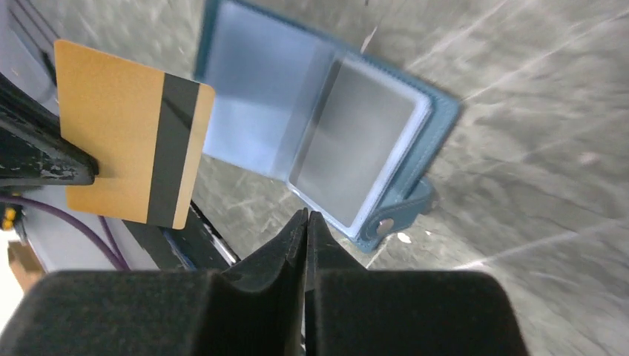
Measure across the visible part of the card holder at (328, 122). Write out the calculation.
True size ≈ 15.4 cm
Edge pixels: (195, 71), (430, 184)
Size in pixels = √((430 − 195)² + (184 − 71)²) = 261 px
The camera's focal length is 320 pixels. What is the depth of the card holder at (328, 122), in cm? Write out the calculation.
Distance = focal length × true size ÷ size in pixels = 320 × 15.4 ÷ 261 = 18.9 cm
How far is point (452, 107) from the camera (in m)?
0.153
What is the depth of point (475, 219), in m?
0.164
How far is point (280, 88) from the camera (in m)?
0.191
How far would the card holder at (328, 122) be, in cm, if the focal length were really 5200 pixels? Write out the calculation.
Distance = focal length × true size ÷ size in pixels = 5200 × 15.4 ÷ 261 = 306.8 cm
